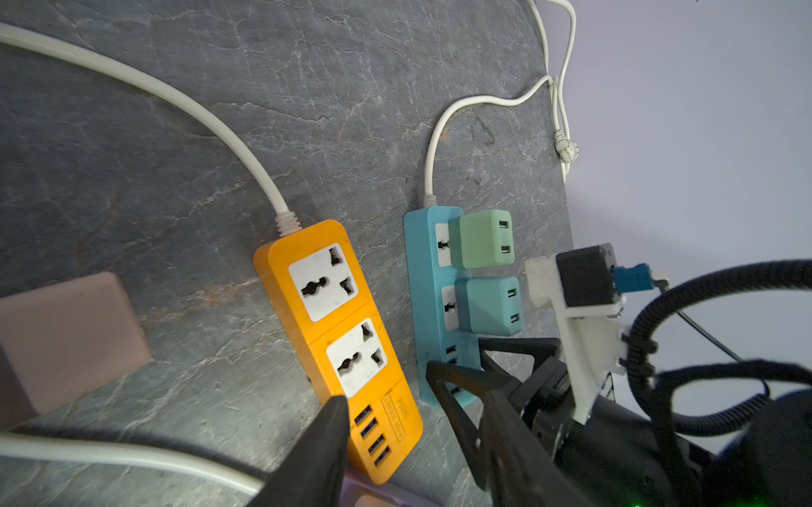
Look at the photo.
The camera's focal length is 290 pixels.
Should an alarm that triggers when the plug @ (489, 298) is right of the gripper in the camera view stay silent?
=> no
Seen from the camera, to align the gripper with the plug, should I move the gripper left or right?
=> right
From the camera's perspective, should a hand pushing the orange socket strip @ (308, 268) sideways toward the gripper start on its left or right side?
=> left
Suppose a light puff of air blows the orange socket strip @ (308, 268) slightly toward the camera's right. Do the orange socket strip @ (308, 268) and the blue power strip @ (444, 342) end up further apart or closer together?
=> closer together
